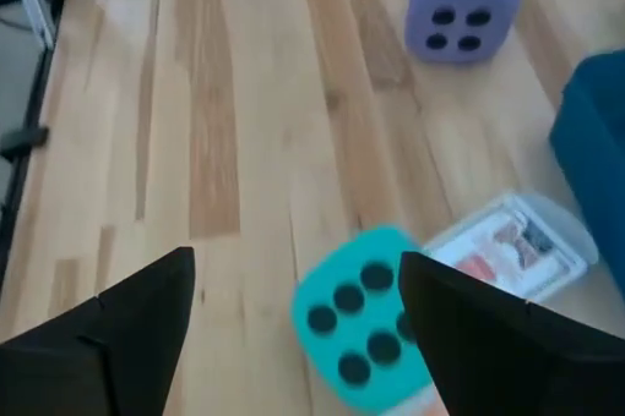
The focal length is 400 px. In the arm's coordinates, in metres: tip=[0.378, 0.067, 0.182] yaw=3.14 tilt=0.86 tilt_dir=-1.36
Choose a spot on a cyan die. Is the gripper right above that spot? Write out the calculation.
Cyan die: at (365, 318)
Where the gripper would land: (331, 330)
Offset right in the image ≈ 0.018 m
Offset up in the image ≈ 0.004 m
Image right, in the arm's axes = (cos(yaw), sin(yaw)) = (cos(3.14), sin(3.14)) = (-1.000, 0.002)
Image up, in the arm's axes = (-sin(yaw), cos(yaw)) = (-0.002, -1.000)
Move = offset right × image right + offset up × image up = 0.018 × (-1.000, 0.002) + 0.004 × (-0.002, -1.000) = (-0.018, -0.004) m
Goal = tip + move = (0.378, 0.067) + (-0.018, -0.004) = (0.360, 0.063) m
Length of the move = √((-0.018)² + (-0.004)²) = 0.018 m
Lined up (within 0.02 m)? 0.018 < 0.02, so yes
